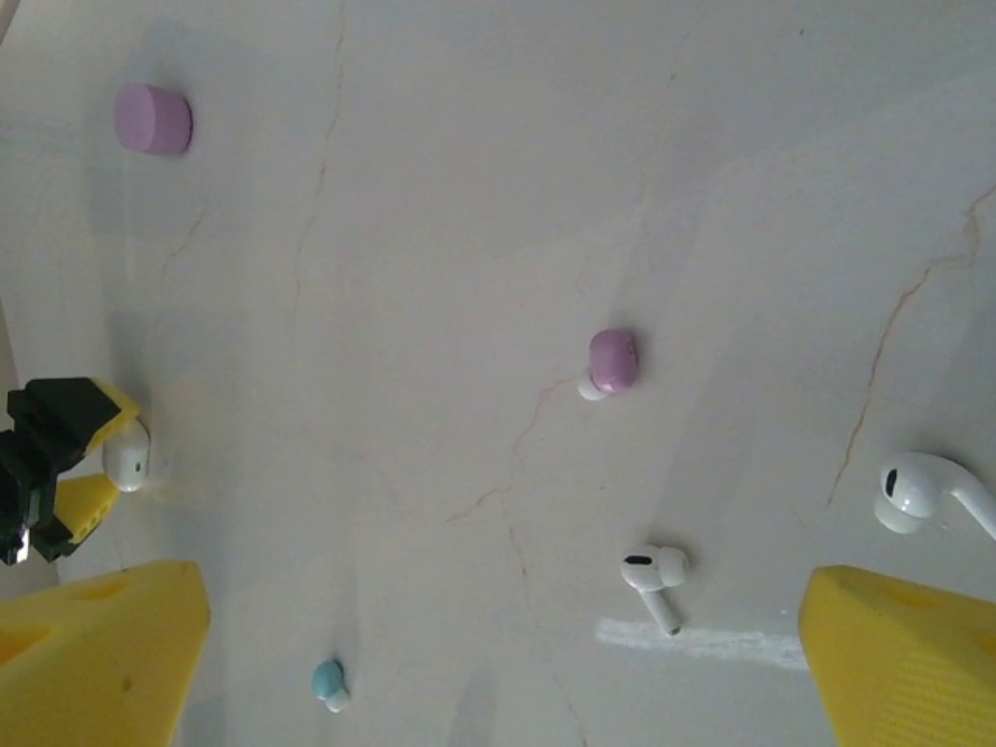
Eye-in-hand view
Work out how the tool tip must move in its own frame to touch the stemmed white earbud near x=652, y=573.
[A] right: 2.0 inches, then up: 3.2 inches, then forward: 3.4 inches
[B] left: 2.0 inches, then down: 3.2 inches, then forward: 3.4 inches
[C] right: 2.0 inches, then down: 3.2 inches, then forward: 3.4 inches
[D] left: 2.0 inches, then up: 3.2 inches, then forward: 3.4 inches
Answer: [C] right: 2.0 inches, then down: 3.2 inches, then forward: 3.4 inches
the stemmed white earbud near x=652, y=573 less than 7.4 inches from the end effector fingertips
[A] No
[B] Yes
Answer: [B] Yes
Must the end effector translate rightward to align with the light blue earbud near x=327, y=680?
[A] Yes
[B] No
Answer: [B] No
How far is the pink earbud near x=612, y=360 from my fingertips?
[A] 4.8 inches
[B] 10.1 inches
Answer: [A] 4.8 inches
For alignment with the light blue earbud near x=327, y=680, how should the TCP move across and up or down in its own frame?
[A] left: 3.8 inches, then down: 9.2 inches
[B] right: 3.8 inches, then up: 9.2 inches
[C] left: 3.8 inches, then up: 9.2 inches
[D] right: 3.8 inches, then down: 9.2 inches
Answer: [A] left: 3.8 inches, then down: 9.2 inches
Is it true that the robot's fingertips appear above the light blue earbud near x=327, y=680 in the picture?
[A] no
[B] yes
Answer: [B] yes
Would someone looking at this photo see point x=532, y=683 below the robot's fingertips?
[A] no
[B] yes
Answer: [B] yes
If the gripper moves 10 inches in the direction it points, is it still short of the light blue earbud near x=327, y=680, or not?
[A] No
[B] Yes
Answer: [A] No
